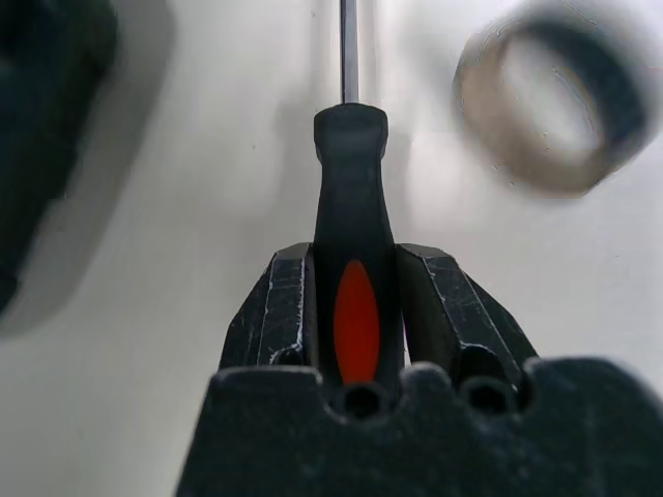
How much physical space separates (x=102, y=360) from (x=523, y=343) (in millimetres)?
110

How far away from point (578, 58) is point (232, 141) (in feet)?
0.369

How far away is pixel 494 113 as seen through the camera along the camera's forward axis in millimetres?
126

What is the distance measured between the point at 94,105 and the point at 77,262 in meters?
0.051

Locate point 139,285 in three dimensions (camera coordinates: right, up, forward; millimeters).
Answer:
(-55, -11, 120)

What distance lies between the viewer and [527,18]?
5.14 inches

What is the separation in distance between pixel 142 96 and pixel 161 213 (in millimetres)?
40

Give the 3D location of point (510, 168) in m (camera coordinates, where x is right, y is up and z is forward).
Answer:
(0.056, 0.024, 0.123)

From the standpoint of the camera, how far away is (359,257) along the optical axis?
0.110 m

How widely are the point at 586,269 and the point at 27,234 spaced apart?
164 millimetres

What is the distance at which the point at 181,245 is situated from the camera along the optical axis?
0.398ft

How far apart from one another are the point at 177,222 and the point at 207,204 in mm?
10

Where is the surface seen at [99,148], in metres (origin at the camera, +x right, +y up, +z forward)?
(-0.070, 0.031, 0.127)

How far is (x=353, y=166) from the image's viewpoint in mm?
121

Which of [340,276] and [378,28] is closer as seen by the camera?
[340,276]

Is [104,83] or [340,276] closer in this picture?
[340,276]

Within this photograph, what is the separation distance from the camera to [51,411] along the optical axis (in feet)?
0.375

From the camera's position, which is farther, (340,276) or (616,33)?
(616,33)

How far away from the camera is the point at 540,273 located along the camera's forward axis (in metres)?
0.117

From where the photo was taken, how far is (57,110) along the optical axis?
11.7cm

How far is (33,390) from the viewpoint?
11.5 centimetres
